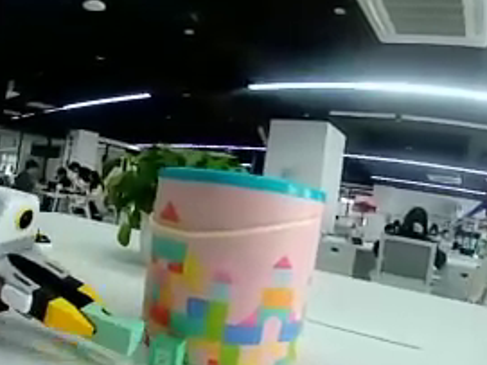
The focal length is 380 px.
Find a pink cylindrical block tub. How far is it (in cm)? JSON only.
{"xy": [236, 234], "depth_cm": 36.1}
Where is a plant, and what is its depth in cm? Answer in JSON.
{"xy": [132, 177], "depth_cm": 84.7}
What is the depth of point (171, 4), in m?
2.970
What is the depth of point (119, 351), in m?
0.342
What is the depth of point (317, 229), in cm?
39.9
